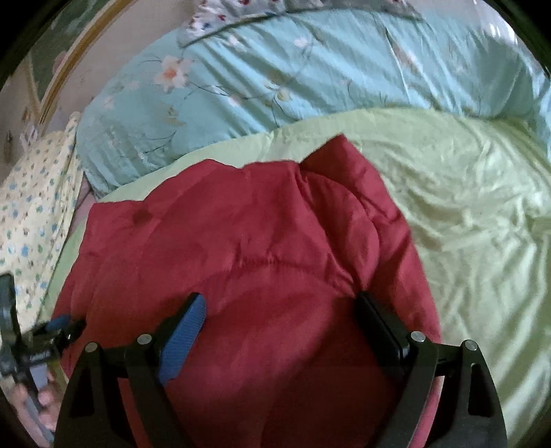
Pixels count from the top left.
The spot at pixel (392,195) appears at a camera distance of 236 millimeters.
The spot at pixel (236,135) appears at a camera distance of 472 millimeters.
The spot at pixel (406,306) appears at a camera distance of 97 millimeters.
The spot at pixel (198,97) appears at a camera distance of 394 millimeters.
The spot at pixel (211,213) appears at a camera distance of 173 millimeters.
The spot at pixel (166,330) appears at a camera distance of 74 millimeters.
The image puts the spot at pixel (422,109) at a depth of 343 millimeters.
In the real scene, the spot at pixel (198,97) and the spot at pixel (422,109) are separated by 523 millimeters, point to point.
